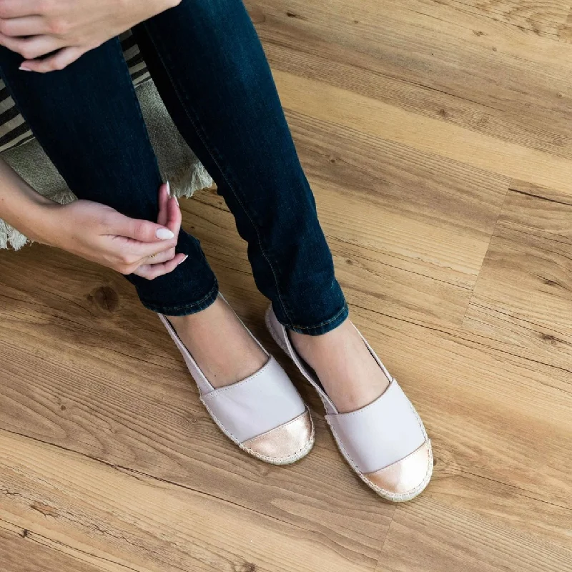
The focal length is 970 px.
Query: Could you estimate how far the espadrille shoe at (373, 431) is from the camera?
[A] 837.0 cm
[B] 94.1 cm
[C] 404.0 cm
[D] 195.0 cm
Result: [B]
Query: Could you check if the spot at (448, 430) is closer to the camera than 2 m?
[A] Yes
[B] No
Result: [A]
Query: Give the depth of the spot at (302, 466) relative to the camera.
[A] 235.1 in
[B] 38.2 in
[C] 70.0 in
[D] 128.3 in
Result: [B]
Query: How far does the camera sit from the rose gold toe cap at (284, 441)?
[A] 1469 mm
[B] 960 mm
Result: [B]
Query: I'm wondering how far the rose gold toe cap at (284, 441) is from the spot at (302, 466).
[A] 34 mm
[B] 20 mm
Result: [A]
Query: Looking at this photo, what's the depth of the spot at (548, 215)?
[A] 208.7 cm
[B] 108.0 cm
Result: [B]
